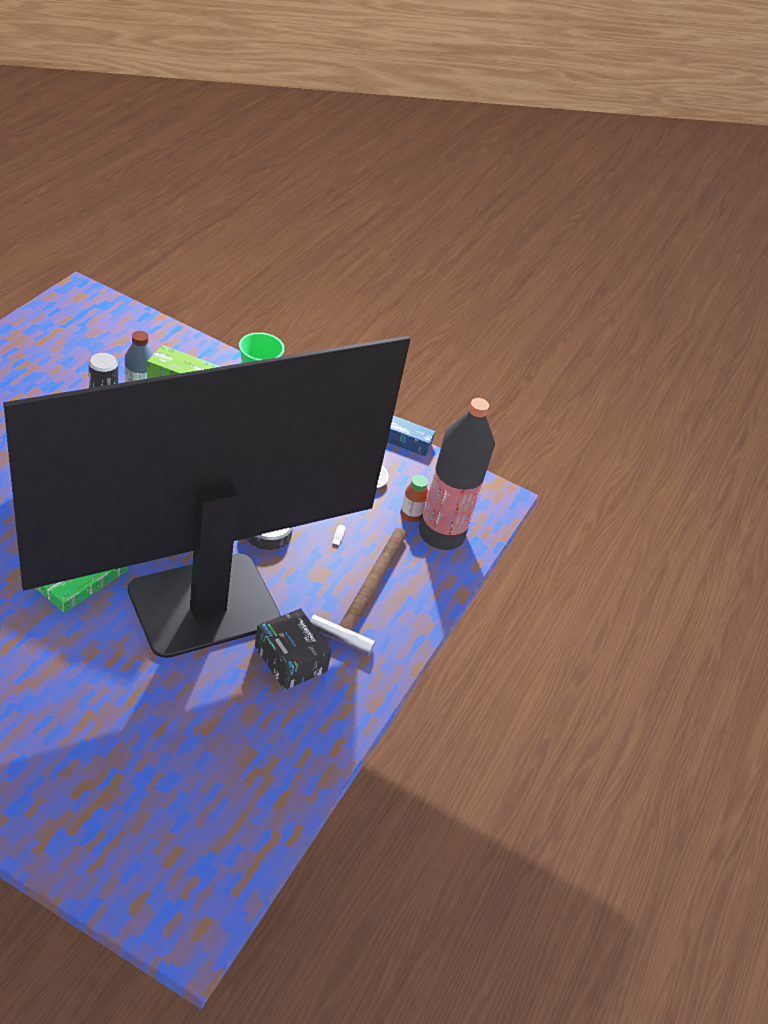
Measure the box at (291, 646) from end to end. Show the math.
Actual size ~ 11.1 cm
Edge pixels: (273, 619), (312, 677)
Size in pixels = sqrt((312 - 273)**2 + (677 - 619)**2) = 70 px
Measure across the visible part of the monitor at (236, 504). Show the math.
Actual size ~ 57.1 cm
Edge pixels: (17, 541), (378, 481)
Size in pixels = sqrt((378 - 17)**2 + (541 - 481)**2) = 366 px
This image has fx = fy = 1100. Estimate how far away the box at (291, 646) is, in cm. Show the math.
Depth = focal length * actual size / size in pixels = 1100 * 11.1 / 70 = 174.4 cm
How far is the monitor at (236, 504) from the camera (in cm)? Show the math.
Depth = focal length * actual size / size in pixels = 1100 * 57.1 / 366 = 171.6 cm
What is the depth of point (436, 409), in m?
3.377
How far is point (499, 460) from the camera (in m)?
3.258
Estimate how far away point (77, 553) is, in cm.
159.5
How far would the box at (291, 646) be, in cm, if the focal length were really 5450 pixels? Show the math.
Depth = focal length * actual size / size in pixels = 5450 * 11.1 / 70 = 864.2 cm
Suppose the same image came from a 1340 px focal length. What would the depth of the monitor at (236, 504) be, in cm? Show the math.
Depth = focal length * actual size / size in pixels = 1340 * 57.1 / 366 = 209.1 cm
